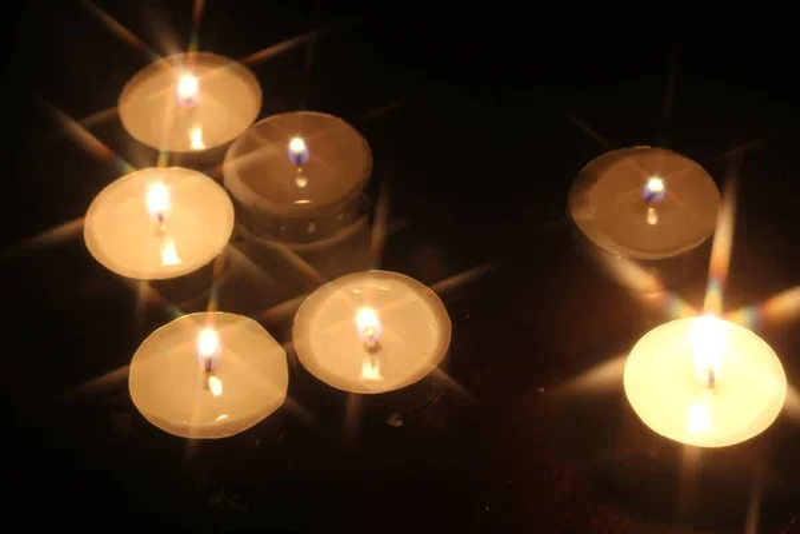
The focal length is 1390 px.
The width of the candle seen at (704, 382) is 3.8 centimetres.
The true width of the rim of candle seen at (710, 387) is 3.8 centimetres.
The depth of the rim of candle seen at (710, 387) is 32.2 centimetres.
